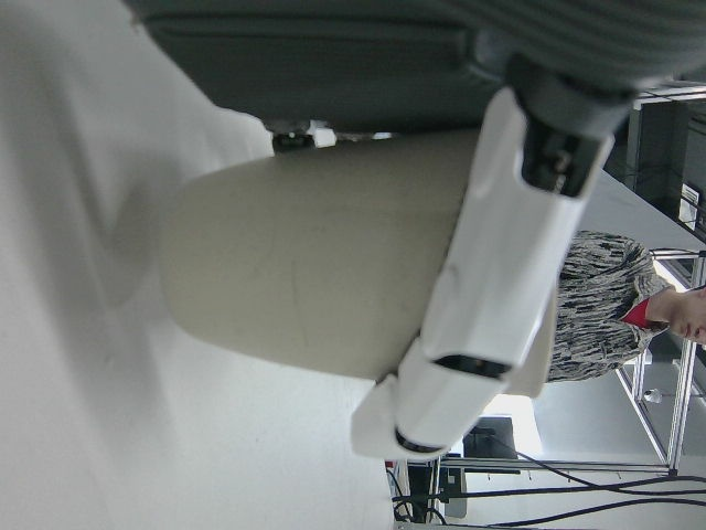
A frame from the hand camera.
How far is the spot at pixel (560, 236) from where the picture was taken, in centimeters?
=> About 8 centimeters.
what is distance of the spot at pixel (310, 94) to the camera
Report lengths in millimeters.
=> Around 89 millimeters.
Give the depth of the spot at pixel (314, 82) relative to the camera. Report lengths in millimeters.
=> It's roughly 84 millimeters from the lens.
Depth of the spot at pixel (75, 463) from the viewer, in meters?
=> The spot at pixel (75, 463) sits about 0.14 meters away.
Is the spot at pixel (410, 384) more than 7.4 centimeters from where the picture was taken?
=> Yes
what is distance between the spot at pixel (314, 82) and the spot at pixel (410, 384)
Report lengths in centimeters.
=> My estimate is 6 centimeters.
